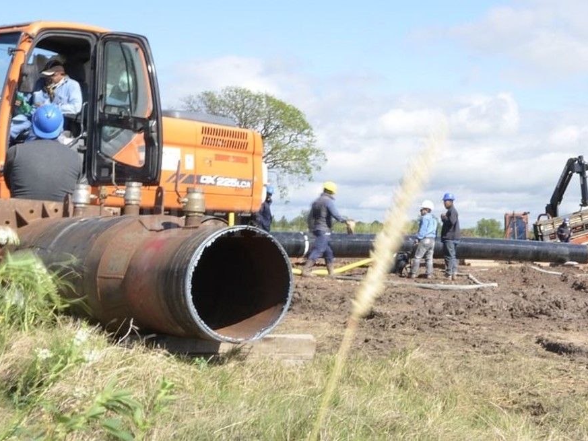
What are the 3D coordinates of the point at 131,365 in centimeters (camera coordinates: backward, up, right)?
(-471, -72, -80)

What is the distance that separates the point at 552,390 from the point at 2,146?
4.61 m

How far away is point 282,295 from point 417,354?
2021 millimetres

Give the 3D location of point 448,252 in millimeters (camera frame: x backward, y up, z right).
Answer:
(-18014, -607, 2904)

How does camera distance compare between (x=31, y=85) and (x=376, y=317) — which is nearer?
(x=31, y=85)

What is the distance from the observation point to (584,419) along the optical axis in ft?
19.2

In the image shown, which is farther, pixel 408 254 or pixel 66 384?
pixel 408 254

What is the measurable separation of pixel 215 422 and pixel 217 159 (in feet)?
26.6

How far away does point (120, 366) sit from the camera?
467cm

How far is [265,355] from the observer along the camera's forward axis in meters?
6.09

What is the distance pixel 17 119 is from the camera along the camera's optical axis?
7.88 metres

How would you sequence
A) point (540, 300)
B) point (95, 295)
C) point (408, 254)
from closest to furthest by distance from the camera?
1. point (95, 295)
2. point (540, 300)
3. point (408, 254)

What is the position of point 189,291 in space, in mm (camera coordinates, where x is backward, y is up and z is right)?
(-4794, -356, -526)

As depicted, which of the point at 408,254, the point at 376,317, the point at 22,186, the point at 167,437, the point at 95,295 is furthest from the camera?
the point at 408,254

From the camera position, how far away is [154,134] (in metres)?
8.97

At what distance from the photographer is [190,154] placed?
11612 millimetres

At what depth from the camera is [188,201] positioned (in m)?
5.58

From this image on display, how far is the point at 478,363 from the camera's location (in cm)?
762

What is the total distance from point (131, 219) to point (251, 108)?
41.6 metres

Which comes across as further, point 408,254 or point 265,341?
point 408,254

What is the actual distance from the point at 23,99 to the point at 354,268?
38.4 ft

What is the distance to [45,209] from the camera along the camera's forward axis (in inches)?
260

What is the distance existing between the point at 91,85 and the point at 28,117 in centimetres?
80
